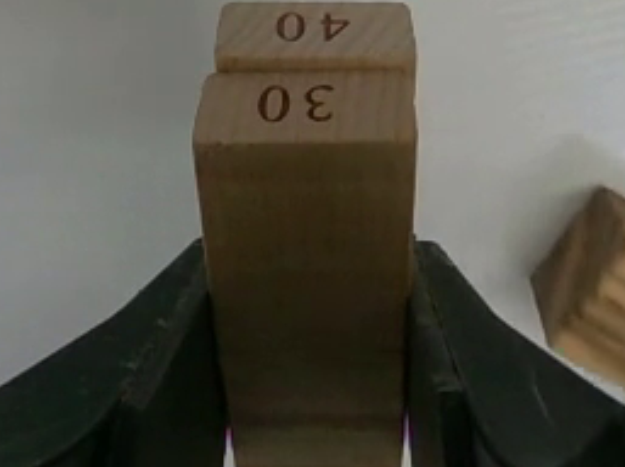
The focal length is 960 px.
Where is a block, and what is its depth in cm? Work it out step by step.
Position in the image: (266, 35)
Endpoints: (217, 37), (412, 37)
Span in pixels = 412 - 217 = 195 px
Actual span ~ 2.4 cm
Depth = focal length * actual span / span in pixels = 960 * 2.4 / 195 = 11.8 cm
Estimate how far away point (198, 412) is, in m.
0.109
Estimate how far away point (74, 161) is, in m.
0.217
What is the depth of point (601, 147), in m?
0.213
